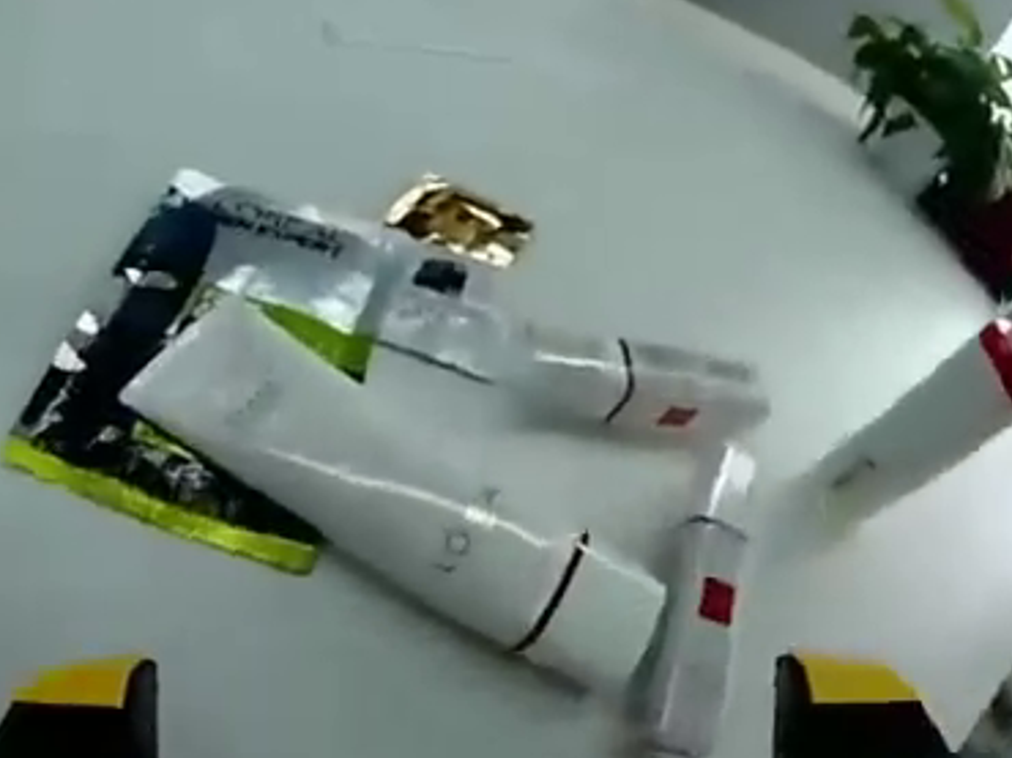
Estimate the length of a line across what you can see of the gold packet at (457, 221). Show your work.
Actual size ≈ 6.6 cm
Edge pixels: (401, 199), (523, 247)
Size in pixels = √((523 − 401)² + (247 − 199)²) = 131 px
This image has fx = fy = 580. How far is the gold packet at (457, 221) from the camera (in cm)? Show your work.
Distance = focal length × actual size ÷ size in pixels = 580 × 6.6 ÷ 131 = 29.2 cm
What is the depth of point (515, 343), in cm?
24.6
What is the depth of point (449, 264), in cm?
25.9
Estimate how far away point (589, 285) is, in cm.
28.5
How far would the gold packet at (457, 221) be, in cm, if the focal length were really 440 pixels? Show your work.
Distance = focal length × actual size ÷ size in pixels = 440 × 6.6 ÷ 131 = 22.2 cm
